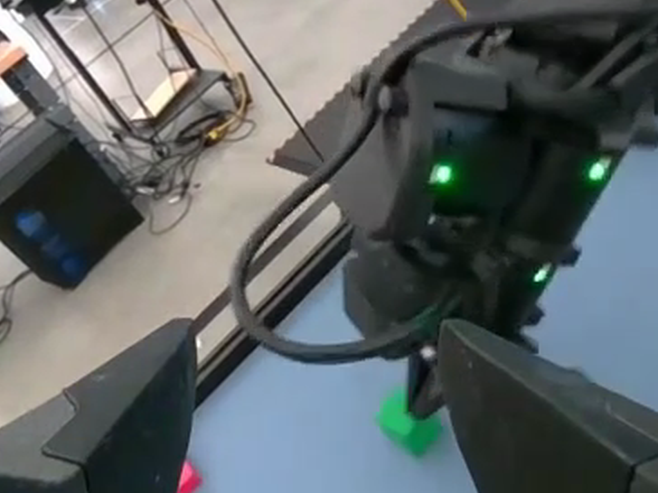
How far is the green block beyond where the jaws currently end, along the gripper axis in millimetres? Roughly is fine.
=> 235 millimetres.
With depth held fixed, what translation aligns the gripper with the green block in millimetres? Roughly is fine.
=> Right: 87 millimetres, down: 192 millimetres.
